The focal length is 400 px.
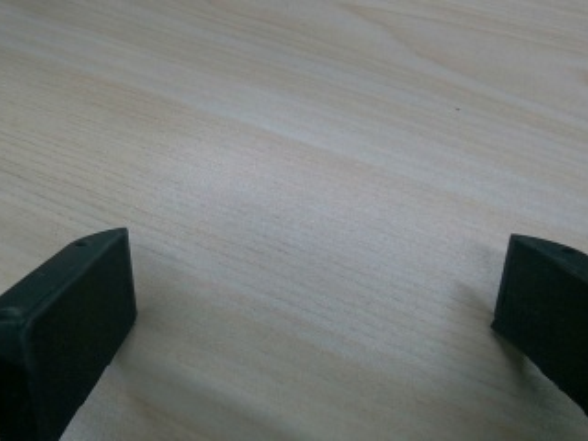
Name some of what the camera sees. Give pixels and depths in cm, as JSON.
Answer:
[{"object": "table", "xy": [302, 138], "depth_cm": 12.3}]

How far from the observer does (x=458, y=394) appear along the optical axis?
93mm

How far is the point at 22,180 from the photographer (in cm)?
11.5

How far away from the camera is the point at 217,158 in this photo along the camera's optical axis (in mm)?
119

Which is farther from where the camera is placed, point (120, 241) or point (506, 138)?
point (506, 138)

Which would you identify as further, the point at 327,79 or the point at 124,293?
the point at 327,79

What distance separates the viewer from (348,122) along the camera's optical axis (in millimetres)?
125

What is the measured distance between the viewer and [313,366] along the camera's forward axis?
0.312ft

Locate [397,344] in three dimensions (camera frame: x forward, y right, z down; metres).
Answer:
(0.098, 0.025, 0.030)

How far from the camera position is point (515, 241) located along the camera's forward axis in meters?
0.080

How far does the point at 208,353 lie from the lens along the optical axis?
9.5 cm

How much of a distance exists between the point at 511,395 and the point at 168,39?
0.491 feet

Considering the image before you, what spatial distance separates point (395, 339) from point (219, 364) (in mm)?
43

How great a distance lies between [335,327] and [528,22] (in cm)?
13.1

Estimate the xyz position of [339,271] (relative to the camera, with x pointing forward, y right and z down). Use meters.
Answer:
(0.105, 0.012, 0.013)

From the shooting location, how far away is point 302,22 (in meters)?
0.146

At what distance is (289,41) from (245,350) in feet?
0.345
